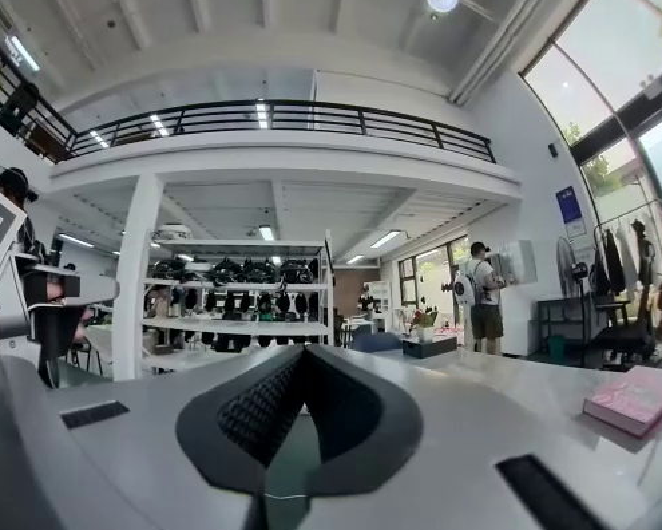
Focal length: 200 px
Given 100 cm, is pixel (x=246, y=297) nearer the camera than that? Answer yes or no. No.
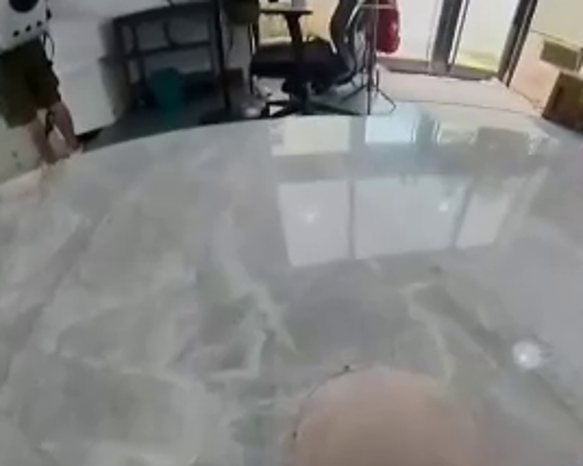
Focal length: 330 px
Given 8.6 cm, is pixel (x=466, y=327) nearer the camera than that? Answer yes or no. No.
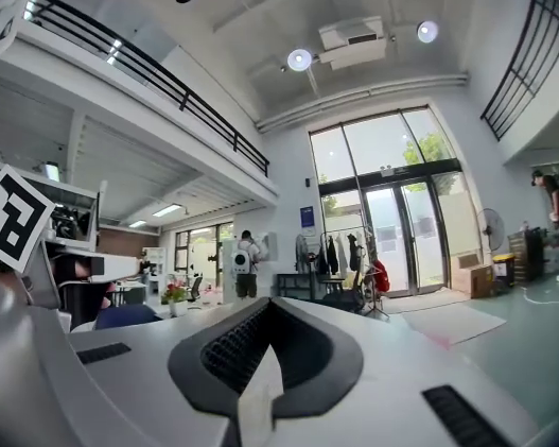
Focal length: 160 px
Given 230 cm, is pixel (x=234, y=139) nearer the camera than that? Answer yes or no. No.
